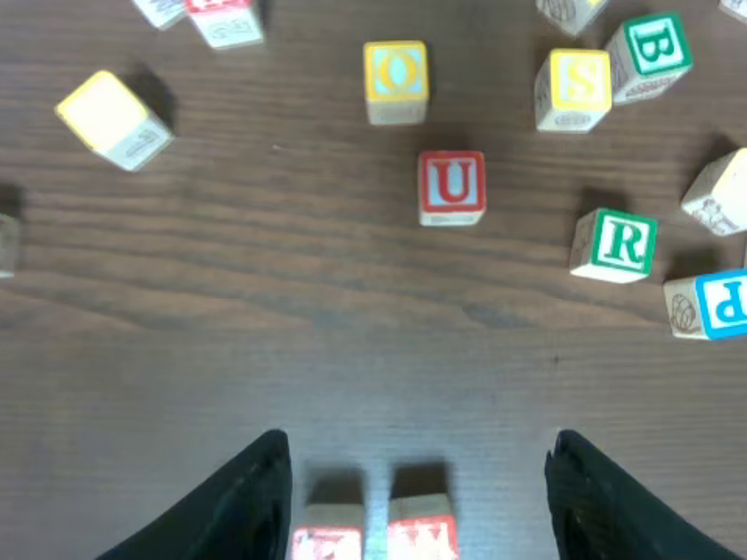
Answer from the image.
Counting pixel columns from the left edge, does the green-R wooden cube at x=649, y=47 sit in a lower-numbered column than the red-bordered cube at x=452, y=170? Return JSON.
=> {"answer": "no"}
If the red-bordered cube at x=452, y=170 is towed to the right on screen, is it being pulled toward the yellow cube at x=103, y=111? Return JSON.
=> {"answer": "no"}
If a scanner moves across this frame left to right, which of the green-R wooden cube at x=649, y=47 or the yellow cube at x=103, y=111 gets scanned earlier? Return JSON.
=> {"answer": "the yellow cube"}
